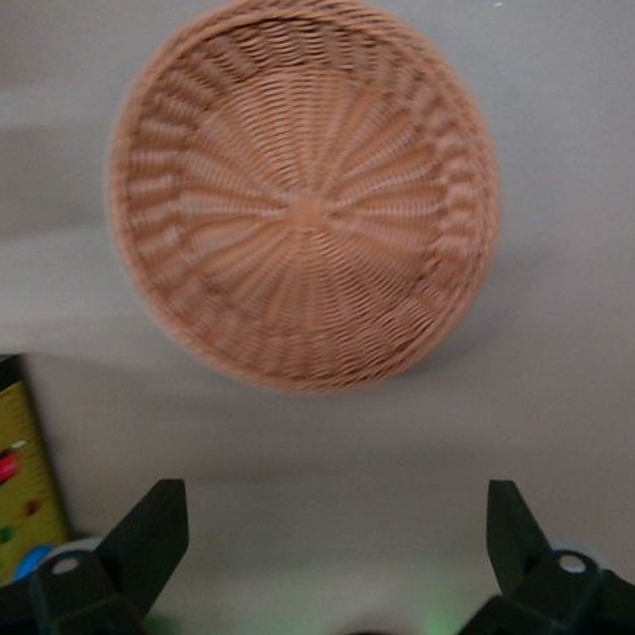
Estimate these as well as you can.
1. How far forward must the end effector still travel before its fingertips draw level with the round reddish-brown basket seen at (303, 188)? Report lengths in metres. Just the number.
0.279
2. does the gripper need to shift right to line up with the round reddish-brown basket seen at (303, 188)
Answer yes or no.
no
